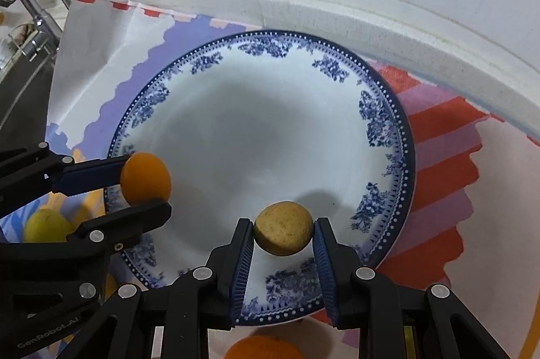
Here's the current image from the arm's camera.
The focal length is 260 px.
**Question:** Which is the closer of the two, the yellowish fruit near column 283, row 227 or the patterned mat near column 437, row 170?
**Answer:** the yellowish fruit

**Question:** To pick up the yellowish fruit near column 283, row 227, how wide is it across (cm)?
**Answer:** 2.7 cm

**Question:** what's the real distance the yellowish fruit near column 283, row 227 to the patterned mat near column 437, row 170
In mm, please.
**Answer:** 112 mm

